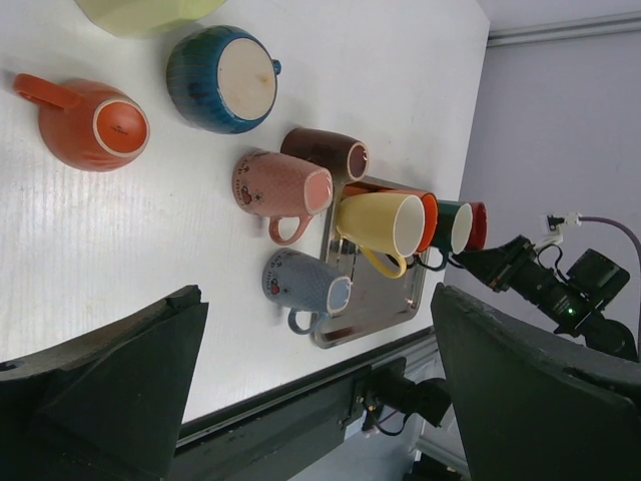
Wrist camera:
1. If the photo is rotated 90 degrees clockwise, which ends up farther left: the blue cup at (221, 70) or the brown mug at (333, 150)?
the brown mug
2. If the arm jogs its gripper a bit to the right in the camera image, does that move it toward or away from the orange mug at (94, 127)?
away from
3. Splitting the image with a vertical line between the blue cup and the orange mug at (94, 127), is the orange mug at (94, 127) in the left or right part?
left
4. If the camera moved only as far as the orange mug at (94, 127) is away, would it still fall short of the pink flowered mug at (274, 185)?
yes
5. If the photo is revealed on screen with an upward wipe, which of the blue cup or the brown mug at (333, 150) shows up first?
the brown mug
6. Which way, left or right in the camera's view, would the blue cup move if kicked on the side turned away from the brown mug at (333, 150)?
right
